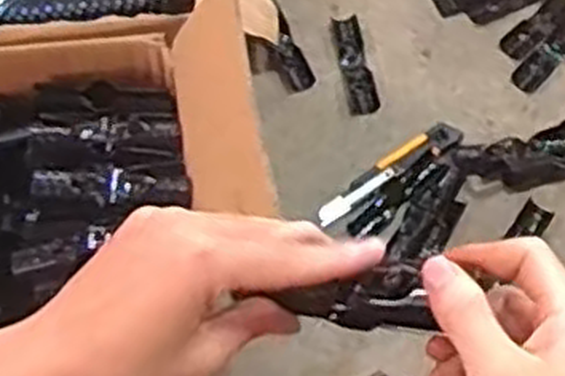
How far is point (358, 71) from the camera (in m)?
1.092
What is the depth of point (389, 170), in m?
1.010
